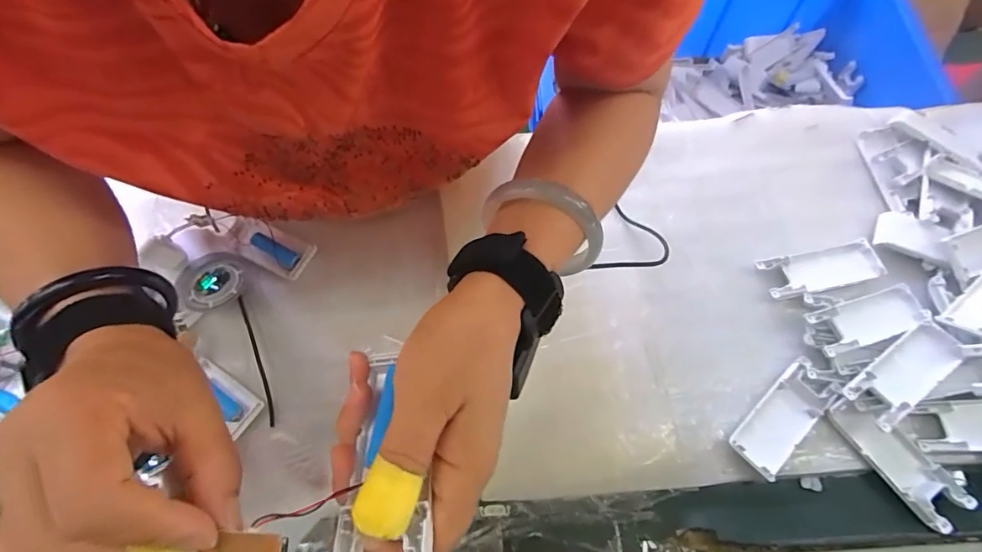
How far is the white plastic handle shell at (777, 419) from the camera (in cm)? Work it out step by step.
Endpoints: (828, 372), (756, 470)
Actual size ≈ 9.9 cm
Size in pixels = √((828 − 756)² + (470 − 372)²) = 122 px
Focal length ≈ 480 px
Distance from the camera = focal length × actual size ÷ size in pixels = 480 × 9.9 ÷ 122 = 39.0 cm
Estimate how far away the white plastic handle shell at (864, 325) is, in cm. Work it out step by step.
Endpoints: (806, 342), (920, 304)
Actual size ≈ 10.4 cm
Size in pixels = √((920 − 806)² + (342 − 304)²) = 120 px
Distance from the camera = focal length × actual size ÷ size in pixels = 480 × 10.4 ÷ 120 = 41.6 cm
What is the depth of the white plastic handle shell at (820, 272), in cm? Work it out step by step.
Endpoints: (769, 291), (885, 267)
Actual size ≈ 10.9 cm
Size in pixels = √((885 − 769)² + (291 − 267)²) = 118 px
Distance from the camera = focal length × actual size ÷ size in pixels = 480 × 10.9 ÷ 118 = 44.3 cm
